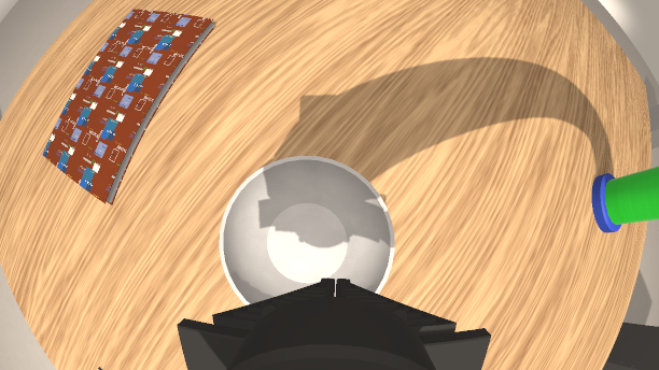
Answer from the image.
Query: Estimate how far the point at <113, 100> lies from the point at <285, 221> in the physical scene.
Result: 23.7 centimeters
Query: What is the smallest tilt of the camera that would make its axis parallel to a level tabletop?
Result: 77 degrees
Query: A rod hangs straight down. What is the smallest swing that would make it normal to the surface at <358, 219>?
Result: 46 degrees
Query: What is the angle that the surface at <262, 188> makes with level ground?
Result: 63 degrees
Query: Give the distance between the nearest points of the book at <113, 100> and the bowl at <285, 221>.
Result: 13.9 centimeters
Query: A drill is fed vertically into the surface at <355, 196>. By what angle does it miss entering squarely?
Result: 60 degrees
